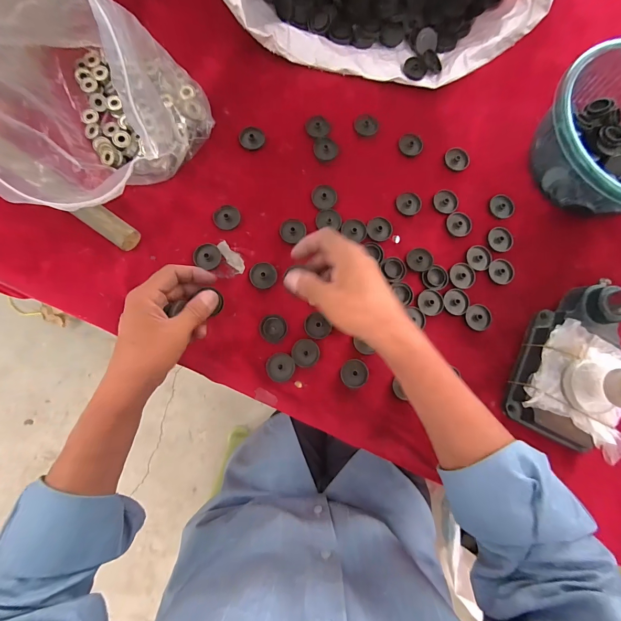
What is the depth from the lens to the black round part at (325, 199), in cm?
41.1
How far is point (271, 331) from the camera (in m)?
0.375
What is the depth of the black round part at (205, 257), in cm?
38.7
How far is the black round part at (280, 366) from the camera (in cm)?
37.6
